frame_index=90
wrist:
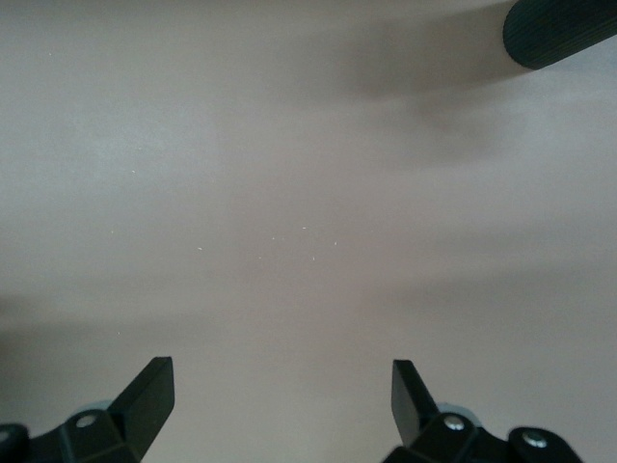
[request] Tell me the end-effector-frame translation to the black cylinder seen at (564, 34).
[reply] 10.7 in right; 9.3 in up; 9.4 in forward
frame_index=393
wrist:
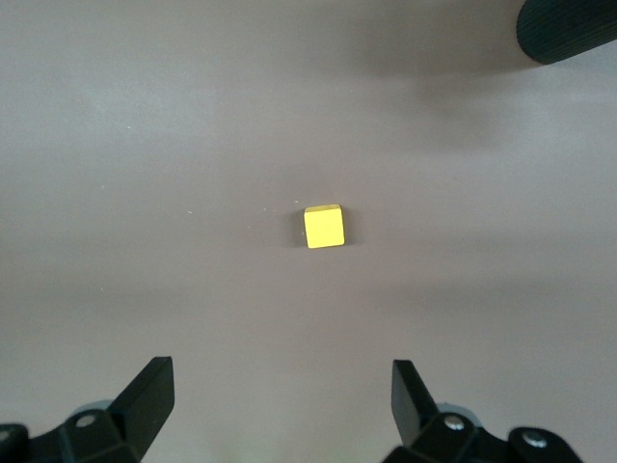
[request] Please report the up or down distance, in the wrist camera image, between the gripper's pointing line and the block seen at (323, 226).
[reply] 1.2 in up
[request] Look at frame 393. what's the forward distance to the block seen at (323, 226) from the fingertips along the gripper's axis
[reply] Approximately 12.6 in
